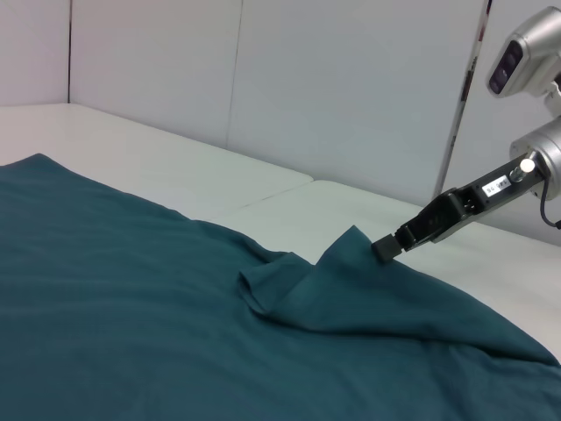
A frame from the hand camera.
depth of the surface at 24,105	102.3 centimeters
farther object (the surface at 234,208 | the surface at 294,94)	The surface at 294,94
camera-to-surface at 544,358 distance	40.8 centimeters
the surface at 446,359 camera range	40.0 centimeters
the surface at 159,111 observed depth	101.7 centimeters
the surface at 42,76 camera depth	104.3 centimeters
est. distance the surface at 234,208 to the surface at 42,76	60.4 centimeters
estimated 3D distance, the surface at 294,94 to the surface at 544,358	58.4 centimeters
